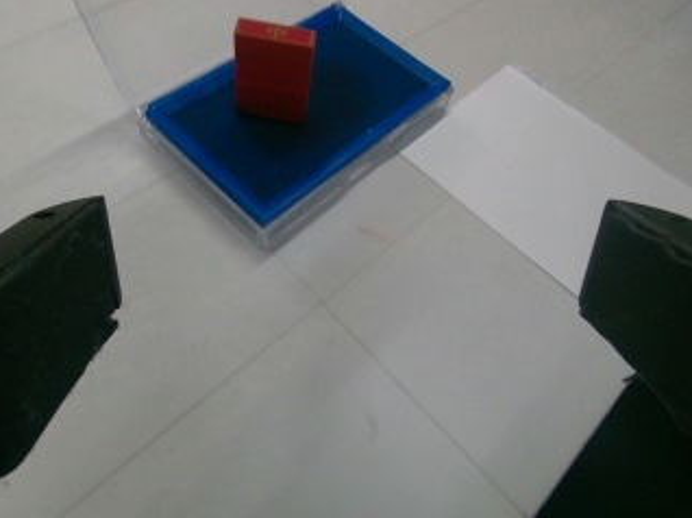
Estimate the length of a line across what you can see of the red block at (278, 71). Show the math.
Physical size ≈ 3.2 cm
Edges: (236, 65), (311, 77)
Apparent size = √((311 − 236)² + (77 − 65)²) = 76 px
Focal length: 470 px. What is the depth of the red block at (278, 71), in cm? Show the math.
Depth = focal length × physical size ÷ apparent size = 470 × 3.2 ÷ 76 = 19.8 cm
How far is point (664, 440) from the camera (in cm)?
18.2
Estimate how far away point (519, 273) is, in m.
0.212
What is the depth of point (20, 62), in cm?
24.1
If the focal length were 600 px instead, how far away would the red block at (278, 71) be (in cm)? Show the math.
Depth = focal length × physical size ÷ apparent size = 600 × 3.2 ÷ 76 = 25.3 cm
